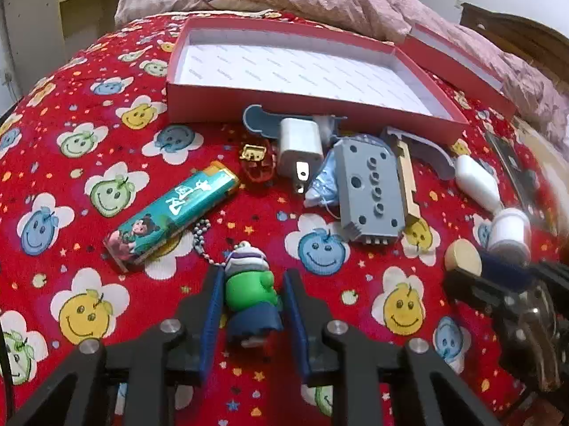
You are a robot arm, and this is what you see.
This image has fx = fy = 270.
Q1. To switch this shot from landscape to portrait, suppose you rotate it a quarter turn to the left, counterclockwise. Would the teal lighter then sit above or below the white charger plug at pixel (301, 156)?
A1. below

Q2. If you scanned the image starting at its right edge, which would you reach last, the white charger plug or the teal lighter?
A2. the teal lighter

